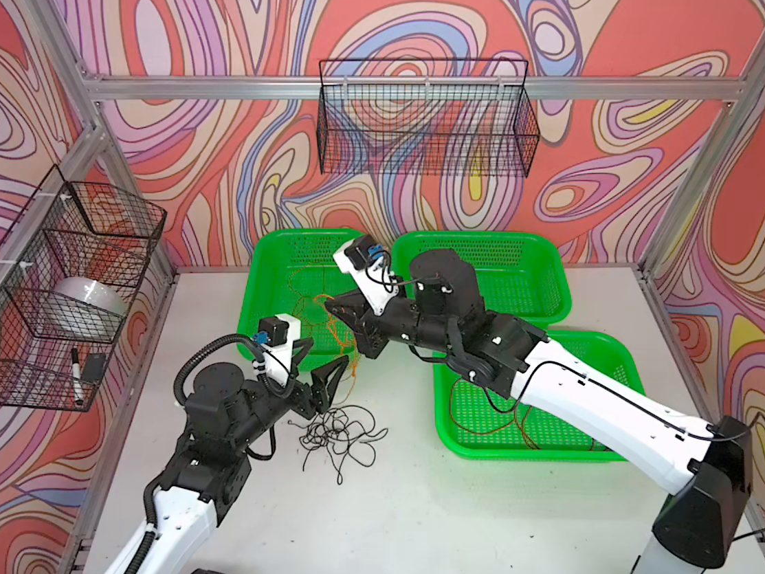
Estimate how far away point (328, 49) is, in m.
0.905
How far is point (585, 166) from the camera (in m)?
1.090
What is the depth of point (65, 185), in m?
0.821
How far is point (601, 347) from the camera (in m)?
0.974
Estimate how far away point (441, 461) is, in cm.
92.4
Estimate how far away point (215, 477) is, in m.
0.562
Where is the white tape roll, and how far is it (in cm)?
(97, 305), 71.5 cm
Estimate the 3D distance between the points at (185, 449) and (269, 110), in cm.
67.9
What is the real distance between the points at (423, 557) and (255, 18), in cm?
95.0
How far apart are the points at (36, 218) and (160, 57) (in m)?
0.361
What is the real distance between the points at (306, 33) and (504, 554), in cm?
94.6
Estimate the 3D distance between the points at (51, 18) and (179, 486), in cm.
78.1
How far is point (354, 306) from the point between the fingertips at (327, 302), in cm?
7.4
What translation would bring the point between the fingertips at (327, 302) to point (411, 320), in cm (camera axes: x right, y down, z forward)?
11.2, 2.4, -9.5
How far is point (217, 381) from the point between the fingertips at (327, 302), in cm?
18.9
